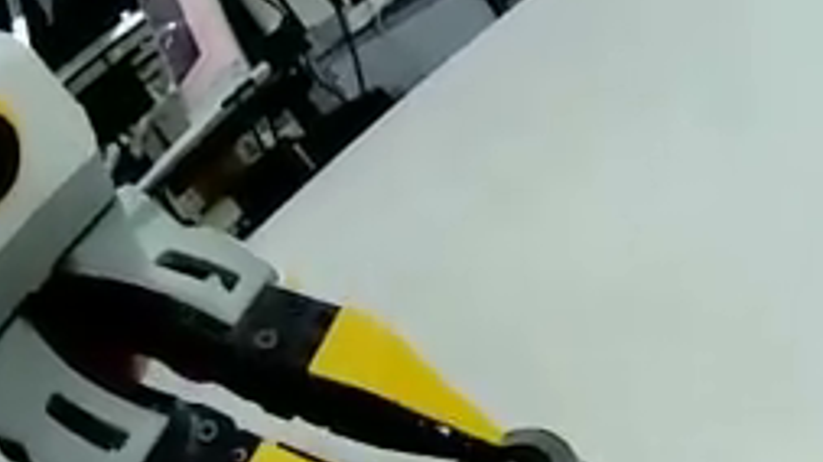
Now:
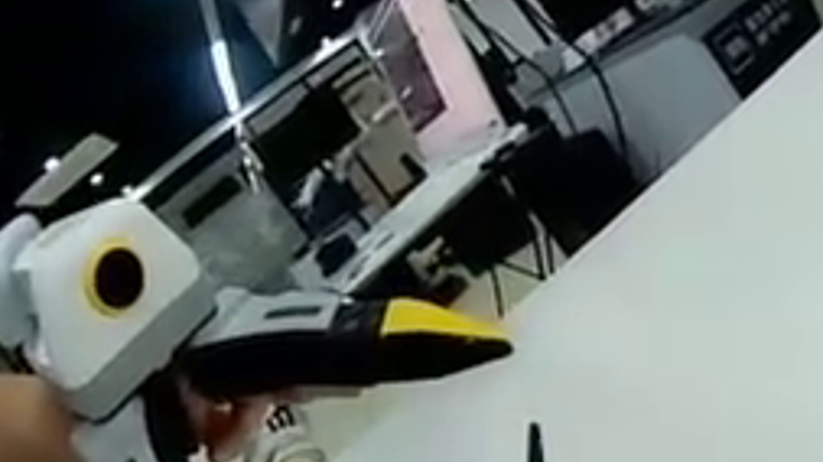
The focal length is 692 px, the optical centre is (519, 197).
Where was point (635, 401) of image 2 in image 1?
[326, 294]
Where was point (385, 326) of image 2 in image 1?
moved
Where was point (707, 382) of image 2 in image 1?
[385, 267]
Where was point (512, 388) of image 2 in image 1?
hidden
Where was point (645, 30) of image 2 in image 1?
out of view
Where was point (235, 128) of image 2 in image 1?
hidden
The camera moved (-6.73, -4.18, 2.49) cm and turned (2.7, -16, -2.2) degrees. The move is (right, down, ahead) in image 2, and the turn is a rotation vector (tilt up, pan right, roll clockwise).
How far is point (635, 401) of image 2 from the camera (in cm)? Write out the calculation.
Same point in image 1: (326, 294)
Lens distortion: too large to triangulate
Estimated depth ≈ 36.3 cm
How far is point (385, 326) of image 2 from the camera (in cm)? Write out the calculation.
Same point in image 1: it moved, so can't triangulate
Estimated depth ≈ 25.3 cm
